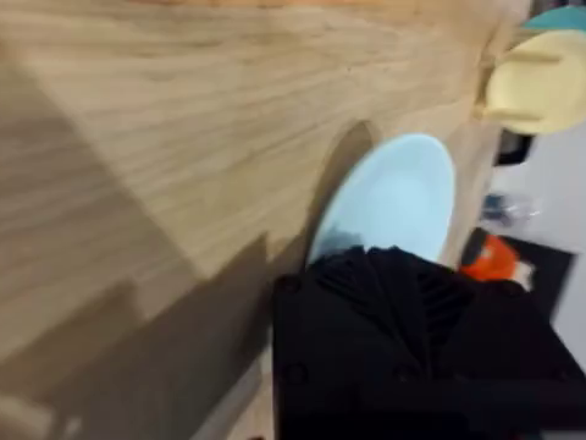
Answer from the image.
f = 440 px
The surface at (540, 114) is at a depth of 52.7cm.
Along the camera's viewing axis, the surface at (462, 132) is 49.7cm out.
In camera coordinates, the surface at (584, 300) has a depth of 220.8cm.
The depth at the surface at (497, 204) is 240.3cm.
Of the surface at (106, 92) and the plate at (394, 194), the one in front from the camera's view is the surface at (106, 92).
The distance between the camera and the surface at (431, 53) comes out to 29.3cm.
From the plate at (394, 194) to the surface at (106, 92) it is 15.1cm.
